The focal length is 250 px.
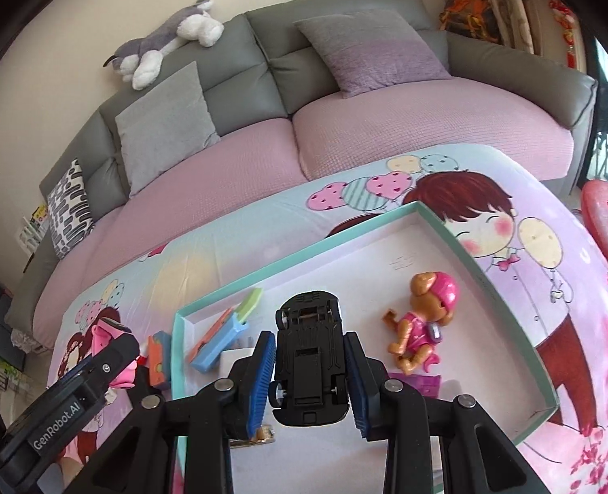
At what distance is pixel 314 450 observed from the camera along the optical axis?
0.457 feet

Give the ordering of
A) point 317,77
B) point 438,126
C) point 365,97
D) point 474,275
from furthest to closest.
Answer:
point 317,77 → point 365,97 → point 438,126 → point 474,275

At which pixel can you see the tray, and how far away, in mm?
(476, 338), 152 mm

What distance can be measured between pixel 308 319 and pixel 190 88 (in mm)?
913

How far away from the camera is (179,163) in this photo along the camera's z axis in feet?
2.371

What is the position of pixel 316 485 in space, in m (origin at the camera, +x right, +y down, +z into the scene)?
(0.009, 0.172, 0.119)

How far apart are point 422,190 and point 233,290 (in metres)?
0.246

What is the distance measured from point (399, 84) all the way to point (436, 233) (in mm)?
650

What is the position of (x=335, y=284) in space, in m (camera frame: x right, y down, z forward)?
(0.030, 0.035, 0.233)

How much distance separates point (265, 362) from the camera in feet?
0.287

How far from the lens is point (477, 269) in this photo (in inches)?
6.51

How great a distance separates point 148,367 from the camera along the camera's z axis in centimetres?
24.6

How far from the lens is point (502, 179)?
0.240 meters

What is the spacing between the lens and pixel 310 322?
0.387ft

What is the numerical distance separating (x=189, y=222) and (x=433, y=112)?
1.833 ft

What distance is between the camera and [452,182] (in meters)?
0.266

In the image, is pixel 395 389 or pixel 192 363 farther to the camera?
pixel 192 363

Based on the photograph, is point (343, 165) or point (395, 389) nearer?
point (395, 389)
